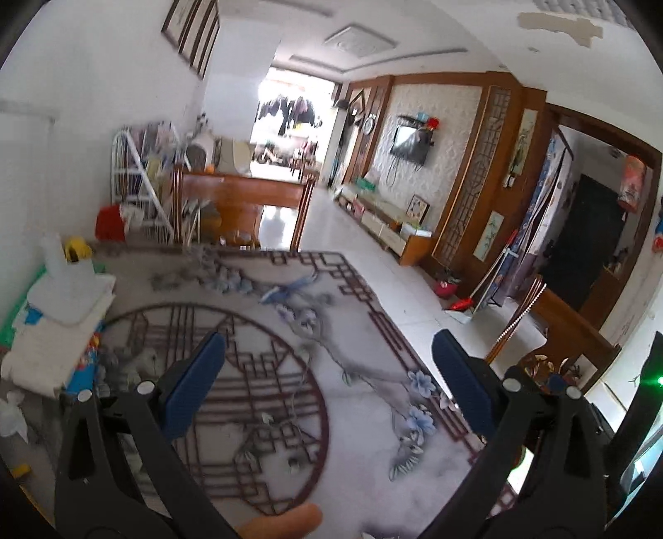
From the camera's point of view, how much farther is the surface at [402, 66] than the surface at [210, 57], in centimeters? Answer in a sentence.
The front-to-back separation from the surface at [210, 57] back to the surface at [402, 66] is 71 cm.
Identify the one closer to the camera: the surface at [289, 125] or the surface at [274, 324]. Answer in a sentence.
Between the surface at [289, 125] and the surface at [274, 324], the one that comes first in depth is the surface at [274, 324].
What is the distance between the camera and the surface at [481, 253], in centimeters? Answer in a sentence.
The photo places the surface at [481, 253] at a depth of 215 cm.
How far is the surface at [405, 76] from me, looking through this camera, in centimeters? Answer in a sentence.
The camera sees the surface at [405, 76] at a depth of 304 cm.
